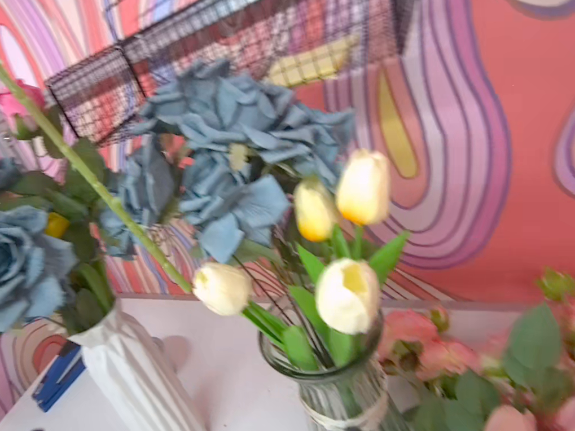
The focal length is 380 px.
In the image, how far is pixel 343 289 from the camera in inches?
8.11

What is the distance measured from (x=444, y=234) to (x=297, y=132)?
0.37 m

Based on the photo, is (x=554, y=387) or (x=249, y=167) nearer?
(x=249, y=167)

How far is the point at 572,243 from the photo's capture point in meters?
0.54

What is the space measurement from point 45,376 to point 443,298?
27.63 inches

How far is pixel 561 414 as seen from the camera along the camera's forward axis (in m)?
0.37

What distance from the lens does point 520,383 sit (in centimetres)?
38.7

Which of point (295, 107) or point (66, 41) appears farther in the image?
point (66, 41)

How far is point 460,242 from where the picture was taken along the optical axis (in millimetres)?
574

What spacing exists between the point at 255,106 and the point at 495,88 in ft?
1.05

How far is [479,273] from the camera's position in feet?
1.93

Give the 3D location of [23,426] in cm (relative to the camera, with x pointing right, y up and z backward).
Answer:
(-48.9, -36.9, -59.8)

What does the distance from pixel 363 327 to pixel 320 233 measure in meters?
0.10

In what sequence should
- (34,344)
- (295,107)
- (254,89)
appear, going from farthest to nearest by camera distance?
(34,344), (295,107), (254,89)

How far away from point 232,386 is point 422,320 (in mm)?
278

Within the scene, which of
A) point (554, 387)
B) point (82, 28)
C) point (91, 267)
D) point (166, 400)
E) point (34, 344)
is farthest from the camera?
point (34, 344)

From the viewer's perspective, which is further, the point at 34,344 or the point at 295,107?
the point at 34,344

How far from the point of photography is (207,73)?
28.5 cm

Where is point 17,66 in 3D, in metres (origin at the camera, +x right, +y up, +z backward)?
(-0.510, 0.267, -0.630)

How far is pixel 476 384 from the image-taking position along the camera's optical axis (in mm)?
420

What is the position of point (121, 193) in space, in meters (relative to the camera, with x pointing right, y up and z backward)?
(-0.125, 0.015, -0.262)

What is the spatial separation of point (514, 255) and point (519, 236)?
0.091 ft

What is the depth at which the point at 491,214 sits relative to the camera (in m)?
0.54
